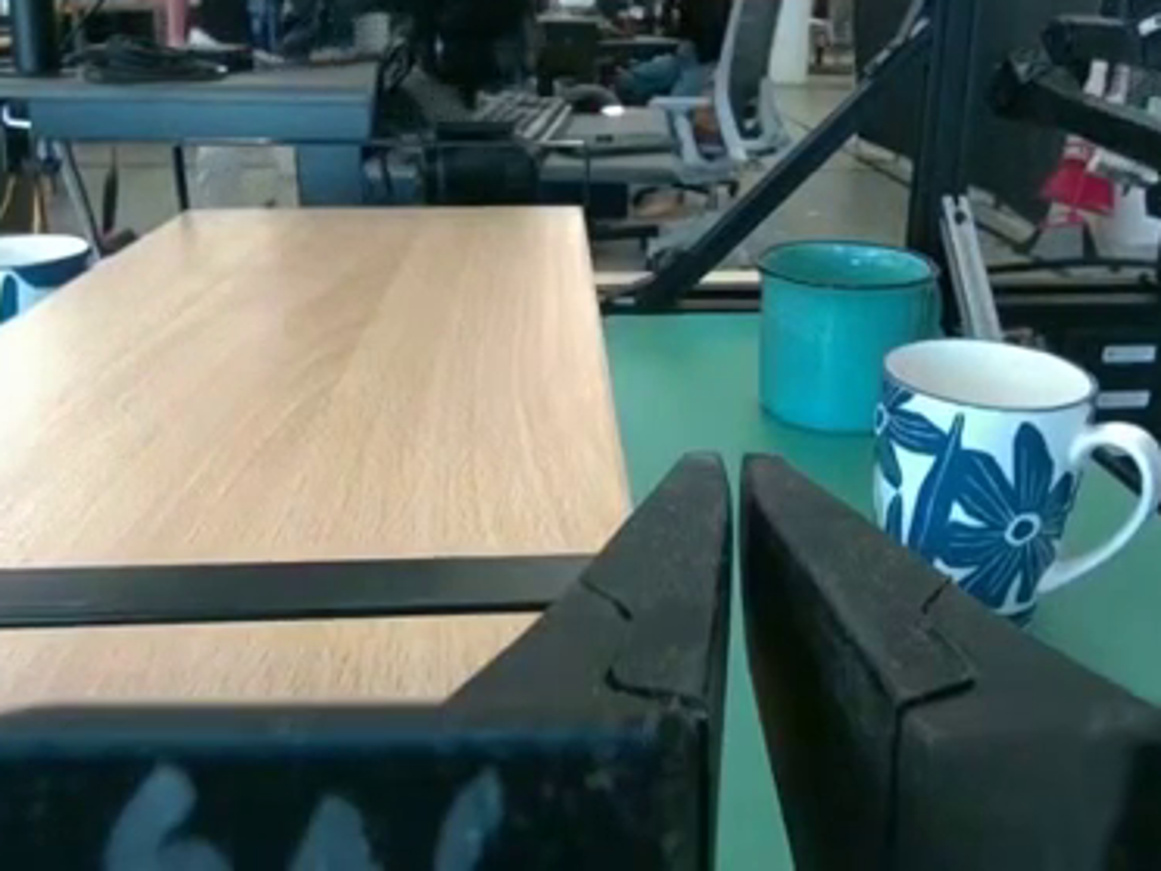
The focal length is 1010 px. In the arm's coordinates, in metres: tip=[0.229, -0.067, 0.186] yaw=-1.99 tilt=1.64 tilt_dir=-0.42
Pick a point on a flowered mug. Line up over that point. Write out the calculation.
Flowered mug: pixel (994, 472)
Spot straight below the gripper: (706, 854)
Gap right in the picture ≈ 0.126 m
Gap up in the picture ≈ 0.248 m
Picture right, in the arm's axes = (cos(yaw), sin(yaw)) = (cos(-1.99), sin(-1.99)) = (-0.407, -0.913)
Picture up, in the arm's axes = (-sin(yaw), cos(yaw)) = (0.913, -0.407)
Move = gap right × picture right + gap up × picture up = 0.126 × (-0.407, -0.913) + 0.248 × (0.913, -0.407) = (0.175, -0.216) m
New position = tip + move = (0.229, -0.067) + (0.175, -0.216) = (0.404, -0.283) m
Distance to move = √(0.175² + (-0.216)²) = 0.278 m
Lined up already (within 0.02 m)? 0.278 ≥ 0.02, so no
